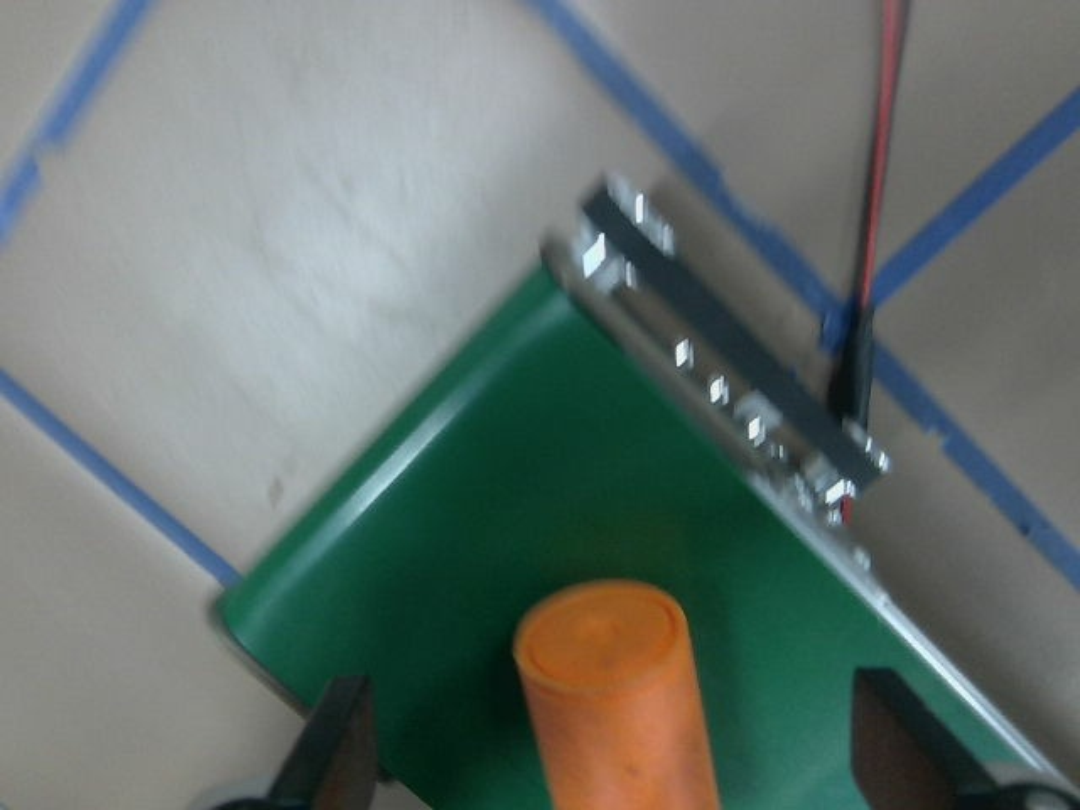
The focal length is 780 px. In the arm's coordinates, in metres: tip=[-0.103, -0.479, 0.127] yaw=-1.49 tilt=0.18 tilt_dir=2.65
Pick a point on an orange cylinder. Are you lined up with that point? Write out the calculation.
Orange cylinder: pixel (601, 650)
Going straight down, the gripper lands at: (610, 554)
Error right in the picture ~ -0.002 m
Error up in the picture ~ -0.019 m
Picture right, in the arm's axes = (cos(yaw), sin(yaw)) = (cos(-1.49), sin(-1.49)) = (0.081, -0.997)
Picture up, in the arm's axes = (-sin(yaw), cos(yaw)) = (0.997, 0.081)
Move = error right * picture right + error up * picture up = -0.002 * (0.081, -0.997) + (-0.019) * (0.997, 0.081) = (-0.019, 0.000) m
Target = tip + move = (-0.103, -0.479) + (-0.019, 0.000) = (-0.122, -0.479) m
Distance to move = sqrt((-0.019)**2 + 0.000**2) = 0.019 m
Lined up (within 0.02 m)? 0.019 < 0.02, so yes
